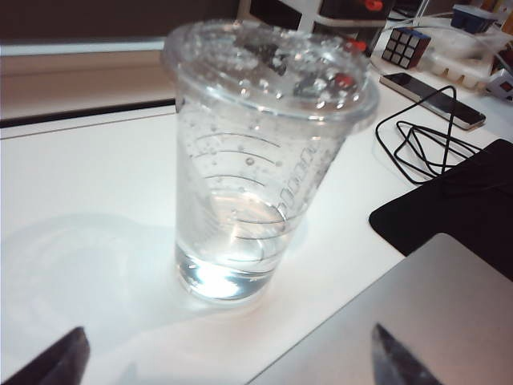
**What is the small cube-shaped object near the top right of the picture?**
It is a Rubik's cube-style puzzle.

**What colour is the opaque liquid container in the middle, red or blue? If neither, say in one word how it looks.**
Clear

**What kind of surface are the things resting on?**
A white tabletop

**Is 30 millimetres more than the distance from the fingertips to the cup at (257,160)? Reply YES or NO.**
NO

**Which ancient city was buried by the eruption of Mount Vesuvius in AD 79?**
The Roman city of Pompeii was buried by that eruption.

